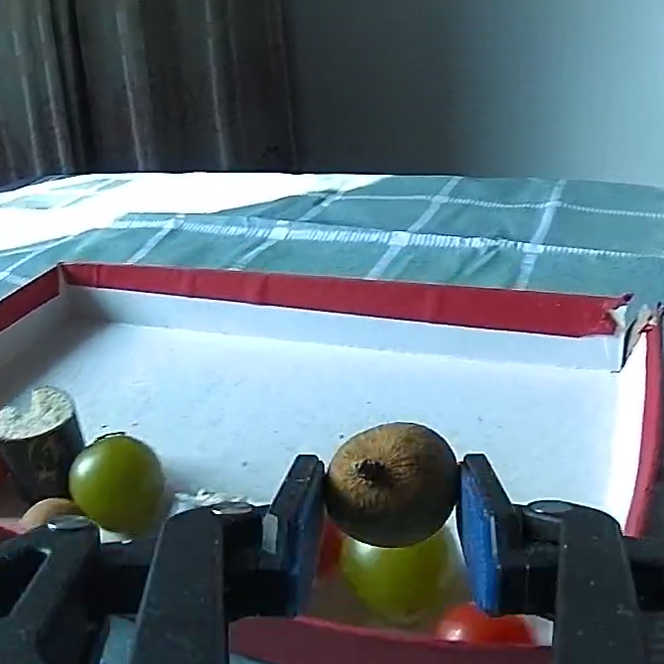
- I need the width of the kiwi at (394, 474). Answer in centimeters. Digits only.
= 2.2
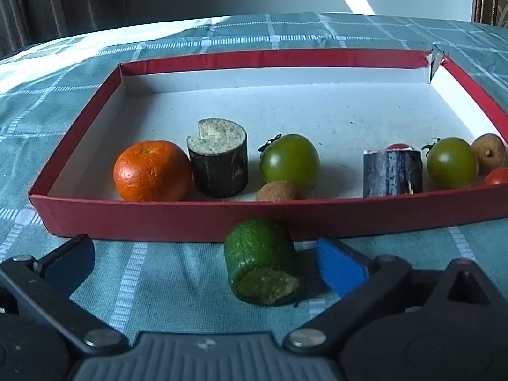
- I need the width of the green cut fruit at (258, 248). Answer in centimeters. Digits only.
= 3.0
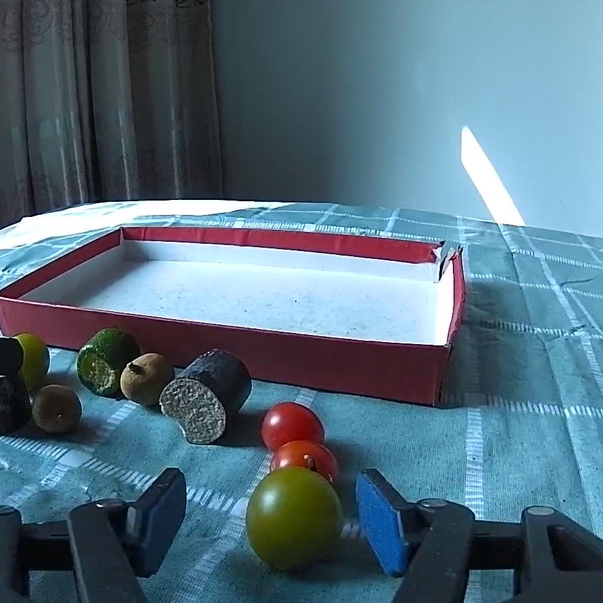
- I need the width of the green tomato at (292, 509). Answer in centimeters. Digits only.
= 3.4
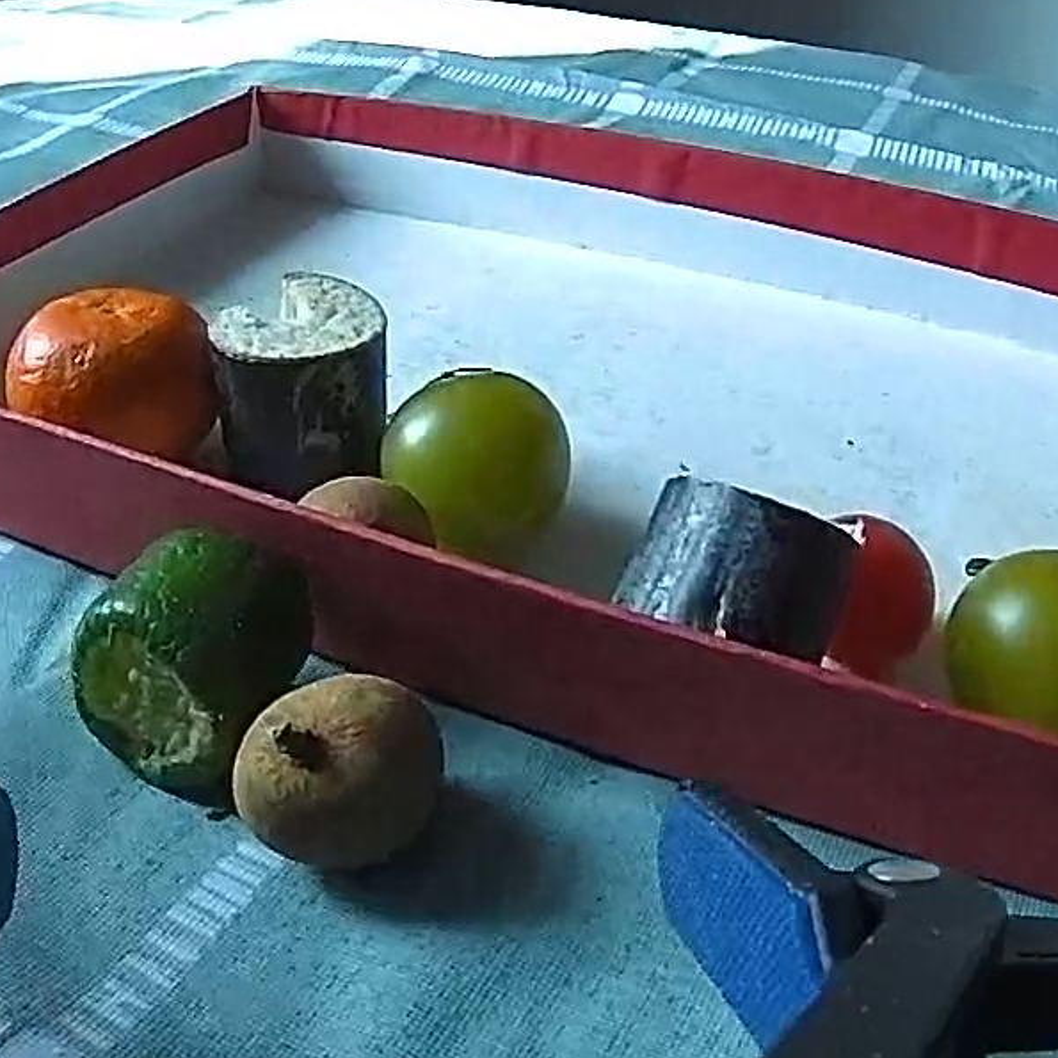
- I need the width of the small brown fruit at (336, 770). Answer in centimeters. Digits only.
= 2.7
